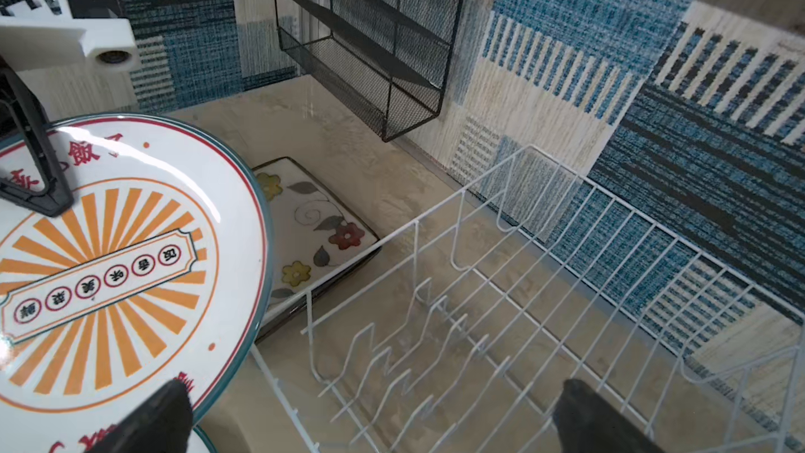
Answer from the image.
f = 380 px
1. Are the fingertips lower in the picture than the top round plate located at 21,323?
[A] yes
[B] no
[A]
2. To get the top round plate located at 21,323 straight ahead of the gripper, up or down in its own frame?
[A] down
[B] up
[A]
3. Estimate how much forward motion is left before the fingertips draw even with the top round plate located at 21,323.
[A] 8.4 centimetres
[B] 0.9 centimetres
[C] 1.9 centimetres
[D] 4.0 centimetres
[A]
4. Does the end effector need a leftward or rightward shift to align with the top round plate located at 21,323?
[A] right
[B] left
[B]
